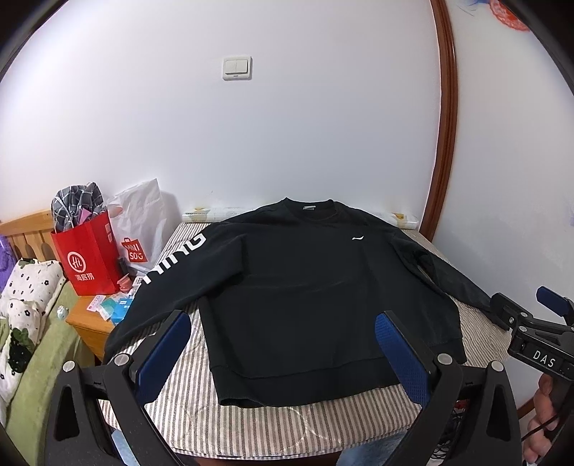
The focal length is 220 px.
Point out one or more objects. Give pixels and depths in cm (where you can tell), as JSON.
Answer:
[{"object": "light switch", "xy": [236, 68], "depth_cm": 47.0}, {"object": "striped padded table", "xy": [272, 419], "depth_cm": 21.7}, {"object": "red paper bag", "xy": [89, 258]}, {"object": "wooden nightstand", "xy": [89, 323]}, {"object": "white shopping bag", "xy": [140, 222], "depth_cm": 57.1}, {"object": "floral pillow", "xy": [21, 298]}]

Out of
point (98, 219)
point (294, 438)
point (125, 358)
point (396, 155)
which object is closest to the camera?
point (125, 358)

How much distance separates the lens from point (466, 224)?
1.865 ft

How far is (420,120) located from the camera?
1.883 ft

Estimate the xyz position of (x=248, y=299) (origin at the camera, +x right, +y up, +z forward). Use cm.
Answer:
(-6.8, -9.5, 40.1)

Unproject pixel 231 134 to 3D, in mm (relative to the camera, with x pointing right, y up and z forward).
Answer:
(-158, 338, 581)

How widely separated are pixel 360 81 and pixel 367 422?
2.664 feet

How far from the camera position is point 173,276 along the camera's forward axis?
44.3 centimetres

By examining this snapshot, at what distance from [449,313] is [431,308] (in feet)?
0.151

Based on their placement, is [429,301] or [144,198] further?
[144,198]

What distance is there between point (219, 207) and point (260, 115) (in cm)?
32.1

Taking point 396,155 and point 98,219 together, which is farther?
point 396,155

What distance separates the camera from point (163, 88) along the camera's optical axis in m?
0.466

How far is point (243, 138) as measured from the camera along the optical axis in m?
0.591

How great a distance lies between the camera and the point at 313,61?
1.552 feet

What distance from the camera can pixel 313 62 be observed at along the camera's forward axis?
0.476 metres

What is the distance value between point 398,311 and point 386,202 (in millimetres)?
482

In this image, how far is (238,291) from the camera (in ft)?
1.364
